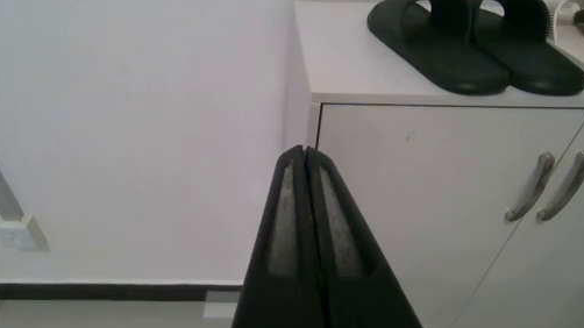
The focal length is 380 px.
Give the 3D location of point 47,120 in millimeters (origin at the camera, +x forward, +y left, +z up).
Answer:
(688, 464, 83)

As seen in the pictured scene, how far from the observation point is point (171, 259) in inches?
37.39

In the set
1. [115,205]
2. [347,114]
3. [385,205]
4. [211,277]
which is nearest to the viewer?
[347,114]

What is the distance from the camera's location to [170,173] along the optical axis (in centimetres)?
78.3

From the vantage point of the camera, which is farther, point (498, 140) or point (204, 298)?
point (204, 298)

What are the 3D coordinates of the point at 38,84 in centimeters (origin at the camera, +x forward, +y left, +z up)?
(64.7, 45.0, 14.2)

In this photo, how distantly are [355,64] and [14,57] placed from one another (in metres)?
0.585

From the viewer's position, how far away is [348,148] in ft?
1.278

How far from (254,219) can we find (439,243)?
43.3 centimetres

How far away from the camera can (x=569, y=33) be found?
0.478m

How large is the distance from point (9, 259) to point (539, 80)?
1.150 m

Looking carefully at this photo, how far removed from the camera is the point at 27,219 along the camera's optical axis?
2.684ft

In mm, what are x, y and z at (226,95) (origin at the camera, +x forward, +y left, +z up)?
(685, 121, 123)

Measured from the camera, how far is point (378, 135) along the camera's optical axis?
384 millimetres

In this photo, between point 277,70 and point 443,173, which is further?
point 277,70

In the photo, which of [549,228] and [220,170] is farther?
[220,170]

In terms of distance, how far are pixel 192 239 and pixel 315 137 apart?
0.634 metres

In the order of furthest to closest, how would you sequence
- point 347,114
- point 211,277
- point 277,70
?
point 211,277
point 277,70
point 347,114

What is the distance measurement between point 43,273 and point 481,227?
103.7cm

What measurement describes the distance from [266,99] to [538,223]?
45.7 centimetres

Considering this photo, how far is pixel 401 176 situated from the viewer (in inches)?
16.55

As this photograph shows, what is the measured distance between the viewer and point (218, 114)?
706 millimetres

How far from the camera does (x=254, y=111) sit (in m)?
0.706
